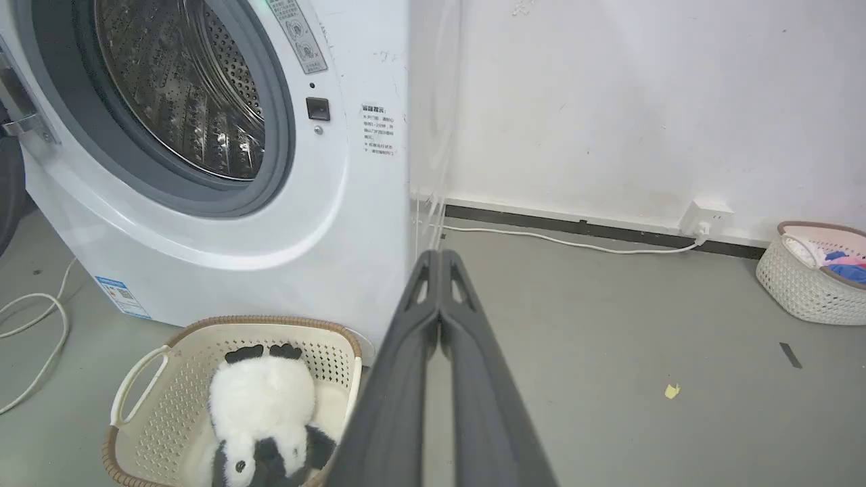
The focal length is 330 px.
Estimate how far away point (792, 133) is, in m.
0.719
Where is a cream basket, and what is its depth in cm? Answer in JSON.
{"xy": [160, 444], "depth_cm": 45.1}
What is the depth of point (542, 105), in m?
0.769
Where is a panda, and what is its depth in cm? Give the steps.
Position in the image: (272, 447)
Opposite edges: (211, 418), (312, 414)
Size in pixels = √((312 - 211)² + (418 - 414)²) = 101 px
Physical size ≈ 13.5 cm
Depth = focal length · physical size / size in pixels = 330 · 13.5 / 101 = 44.1 cm
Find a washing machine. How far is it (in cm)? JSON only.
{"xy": [230, 126], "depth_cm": 60.0}
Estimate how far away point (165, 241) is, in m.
0.503
